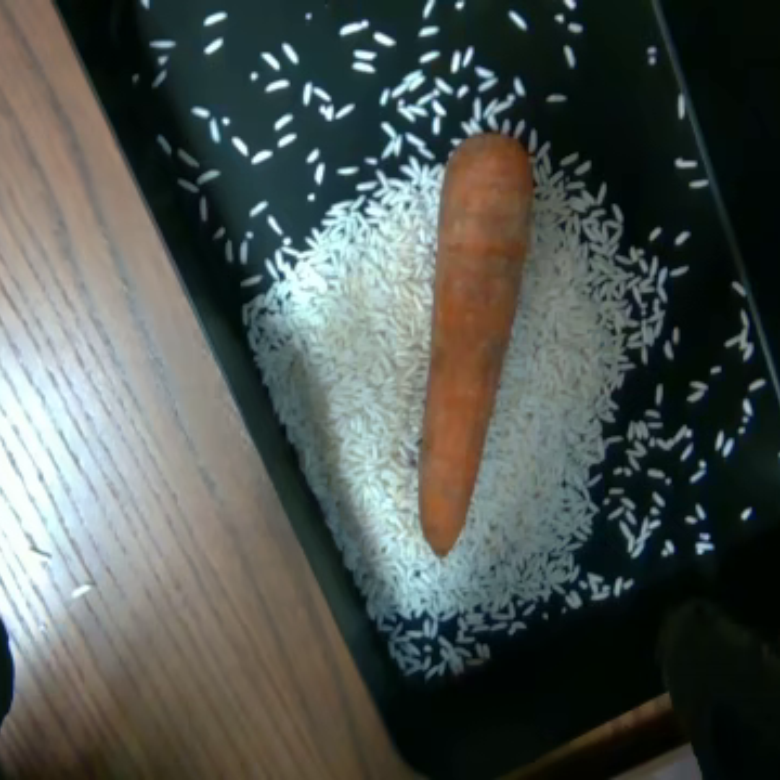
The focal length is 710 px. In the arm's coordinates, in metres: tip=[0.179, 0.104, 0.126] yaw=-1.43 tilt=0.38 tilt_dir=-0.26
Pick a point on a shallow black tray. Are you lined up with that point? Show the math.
Shallow black tray: pixel (473, 724)
Where the gripper would land: (266, 453)
Error right in the image ≈ 0.066 m
Error up in the image ≈ -0.090 m
Image right, in the arm's axes = (cos(yaw), sin(yaw)) = (cos(-1.43), sin(-1.43)) = (0.140, -0.990)
Image up, in the arm's axes = (-sin(yaw), cos(yaw)) = (0.990, 0.140)
Move = error right × image right + error up × image up = 0.066 × (0.140, -0.990) + (-0.090) × (0.990, 0.140) = (-0.080, -0.078) m
New position = tip + move = (0.179, 0.104) + (-0.080, -0.078) = (0.099, 0.026) m
Distance to move = √((-0.080)² + (-0.078)²) = 0.112 m
Lined up (within 0.02 m)? 0.112 ≥ 0.02, so no
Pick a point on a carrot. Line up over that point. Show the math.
Carrot: pixel (488, 185)
Where the gripper would land: (266, 453)
Error right in the image ≈ 0.062 m
Error up in the image ≈ 0.081 m
Image right, in the arm's axes = (cos(yaw), sin(yaw)) = (cos(-1.43), sin(-1.43)) = (0.140, -0.990)
Image up, in the arm's axes = (-sin(yaw), cos(yaw)) = (0.990, 0.140)
Move = error right × image right + error up × image up = 0.062 × (0.140, -0.990) + 0.081 × (0.990, 0.140) = (0.089, -0.050) m
New position = tip + move = (0.179, 0.104) + (0.089, -0.050) = (0.268, 0.054) m
Distance to move = √(0.089² + (-0.050)²) = 0.102 m
Lined up before moving (within 0.02 m)? 0.102 ≥ 0.02, so no
